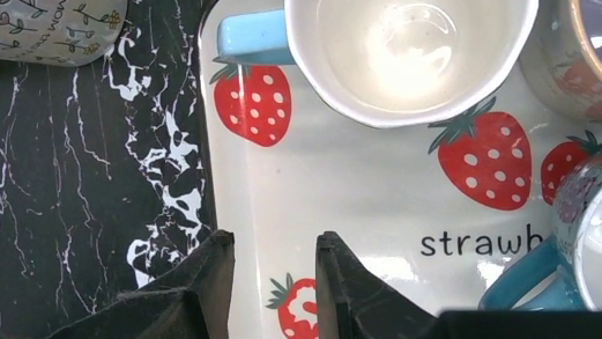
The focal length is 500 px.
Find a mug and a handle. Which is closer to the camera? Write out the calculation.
Mug: pixel (400, 26), depth ≈ 24.6 cm
Handle: pixel (254, 31), depth ≈ 18.8 cm
Comparison: 18.8 < 24.6
Closer: handle
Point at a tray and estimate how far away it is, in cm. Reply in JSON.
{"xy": [316, 174], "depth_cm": 29.5}
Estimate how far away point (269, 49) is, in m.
0.188
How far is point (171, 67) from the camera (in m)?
0.314
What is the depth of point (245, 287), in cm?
31.2
